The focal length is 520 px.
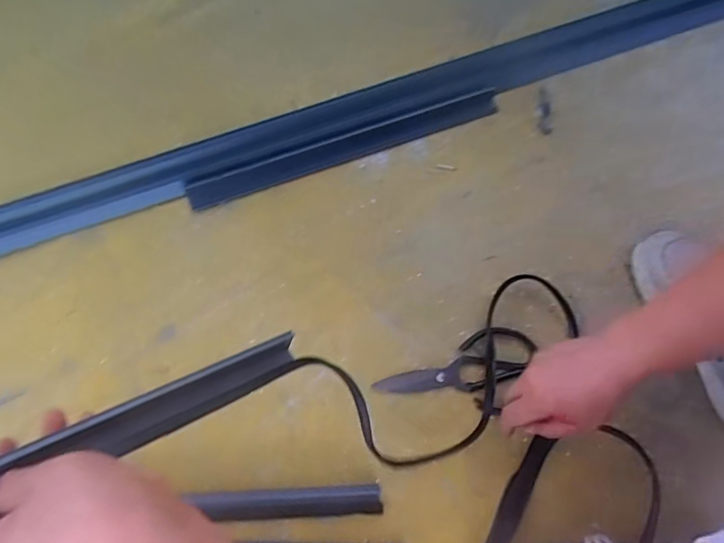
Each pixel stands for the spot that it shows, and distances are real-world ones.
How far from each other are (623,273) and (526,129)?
0.776 feet

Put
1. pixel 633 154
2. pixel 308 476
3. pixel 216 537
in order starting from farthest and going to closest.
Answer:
pixel 633 154
pixel 308 476
pixel 216 537

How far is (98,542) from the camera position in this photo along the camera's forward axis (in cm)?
28.1

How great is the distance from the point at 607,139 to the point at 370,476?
56.5 centimetres

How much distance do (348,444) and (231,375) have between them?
0.783 feet

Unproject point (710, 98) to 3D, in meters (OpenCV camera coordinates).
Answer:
(0.499, -0.249, 0.786)

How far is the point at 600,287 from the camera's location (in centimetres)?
68.5

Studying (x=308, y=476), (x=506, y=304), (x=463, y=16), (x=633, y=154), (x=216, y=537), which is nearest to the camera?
(x=216, y=537)

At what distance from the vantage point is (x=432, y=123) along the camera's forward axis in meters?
0.75

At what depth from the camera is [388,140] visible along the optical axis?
0.73m

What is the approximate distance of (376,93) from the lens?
2.428 feet

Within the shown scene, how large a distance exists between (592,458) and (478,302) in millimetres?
216

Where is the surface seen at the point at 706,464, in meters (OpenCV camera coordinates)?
(0.394, 0.221, 0.627)

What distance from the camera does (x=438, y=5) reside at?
0.86 meters

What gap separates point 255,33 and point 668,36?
673 mm

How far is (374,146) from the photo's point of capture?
732mm

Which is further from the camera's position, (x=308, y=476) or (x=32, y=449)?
(x=308, y=476)

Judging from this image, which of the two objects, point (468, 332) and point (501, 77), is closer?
point (468, 332)

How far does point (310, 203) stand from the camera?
706 mm

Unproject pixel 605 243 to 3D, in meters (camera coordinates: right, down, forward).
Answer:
(0.320, -0.037, 0.714)

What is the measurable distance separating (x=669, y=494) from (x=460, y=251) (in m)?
0.37

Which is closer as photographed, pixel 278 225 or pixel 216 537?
pixel 216 537

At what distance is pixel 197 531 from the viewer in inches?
11.94
